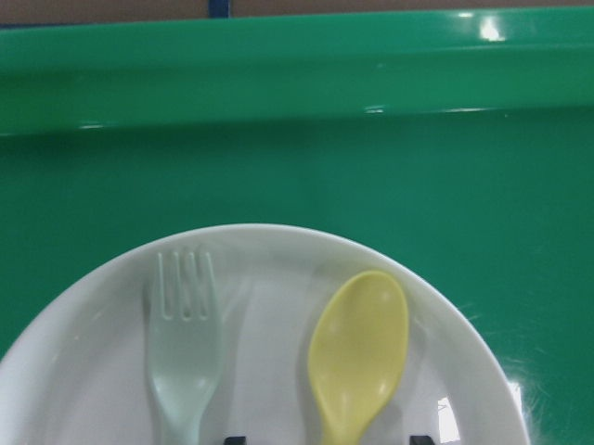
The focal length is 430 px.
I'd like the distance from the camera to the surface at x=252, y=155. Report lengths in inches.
6.3 in
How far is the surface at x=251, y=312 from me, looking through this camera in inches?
6.0 in
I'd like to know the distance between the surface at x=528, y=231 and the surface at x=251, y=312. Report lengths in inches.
4.3 in
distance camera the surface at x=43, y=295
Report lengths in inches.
6.1 in
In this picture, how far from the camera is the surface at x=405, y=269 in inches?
5.6 in
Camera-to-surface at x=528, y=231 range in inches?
6.4 in
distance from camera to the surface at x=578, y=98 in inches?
6.4 in
